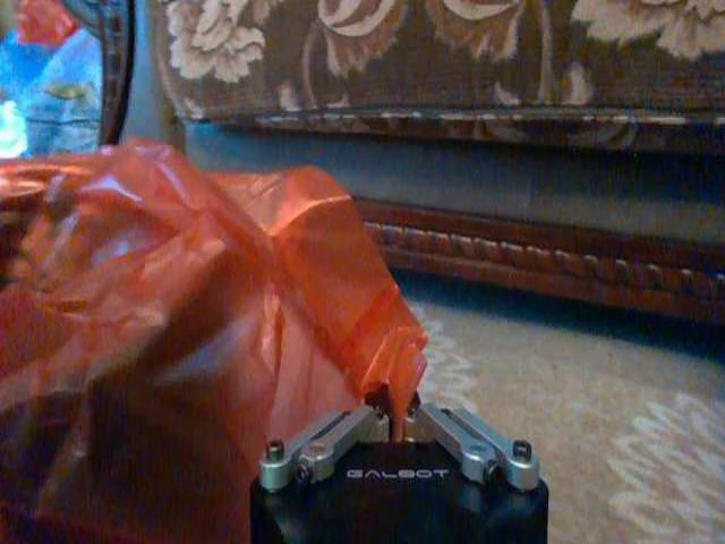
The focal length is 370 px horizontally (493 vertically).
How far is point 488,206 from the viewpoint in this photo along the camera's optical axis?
592mm

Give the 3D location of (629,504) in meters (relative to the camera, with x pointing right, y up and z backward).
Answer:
(0.282, -0.181, -0.391)

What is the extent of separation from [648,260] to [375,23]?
18.22 inches

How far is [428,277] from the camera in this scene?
802mm

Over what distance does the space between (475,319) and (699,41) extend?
40.7cm

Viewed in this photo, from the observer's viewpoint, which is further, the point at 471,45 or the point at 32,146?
the point at 32,146

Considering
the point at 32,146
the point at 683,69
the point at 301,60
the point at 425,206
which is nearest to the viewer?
the point at 683,69

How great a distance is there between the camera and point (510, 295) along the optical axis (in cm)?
74.3

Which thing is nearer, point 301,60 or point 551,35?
point 551,35

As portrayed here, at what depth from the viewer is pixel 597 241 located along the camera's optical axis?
21.45 inches

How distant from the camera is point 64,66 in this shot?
35.66 inches

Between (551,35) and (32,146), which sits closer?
(551,35)

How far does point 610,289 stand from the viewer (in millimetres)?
547

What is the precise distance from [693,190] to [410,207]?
0.392 meters

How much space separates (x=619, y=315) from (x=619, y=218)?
0.716 feet

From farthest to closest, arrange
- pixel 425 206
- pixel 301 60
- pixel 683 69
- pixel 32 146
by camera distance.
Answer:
pixel 32 146 → pixel 425 206 → pixel 301 60 → pixel 683 69

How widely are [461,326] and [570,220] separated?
21.5 cm

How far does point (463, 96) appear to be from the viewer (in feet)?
1.553

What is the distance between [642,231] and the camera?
529 millimetres

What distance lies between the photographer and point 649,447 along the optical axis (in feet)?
1.479

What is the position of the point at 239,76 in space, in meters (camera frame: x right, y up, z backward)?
(-0.198, 0.239, -0.576)

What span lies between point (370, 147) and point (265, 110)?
0.577 feet

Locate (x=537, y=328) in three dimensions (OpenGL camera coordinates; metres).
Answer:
(0.306, -0.065, -0.655)
